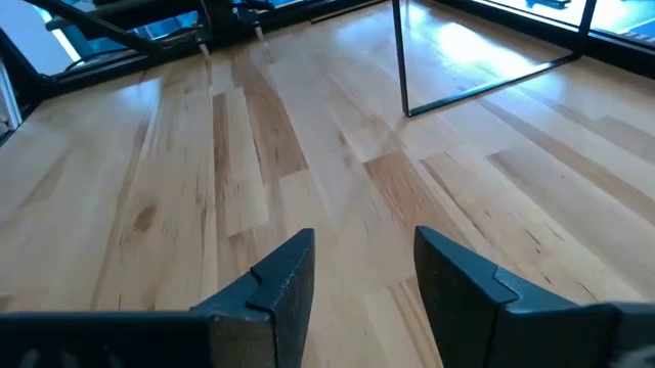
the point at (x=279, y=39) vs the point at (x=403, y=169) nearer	The point at (x=403, y=169)
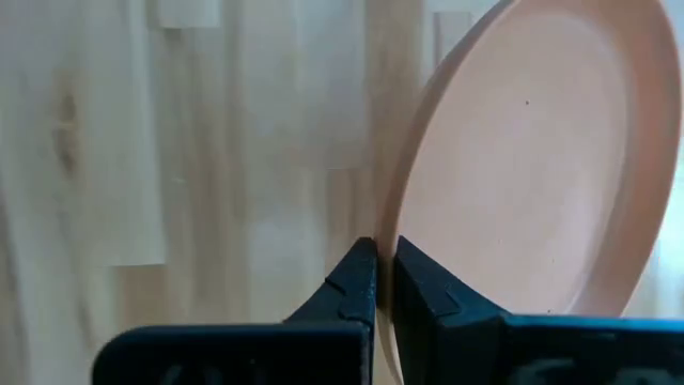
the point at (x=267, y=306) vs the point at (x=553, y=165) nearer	The point at (x=553, y=165)
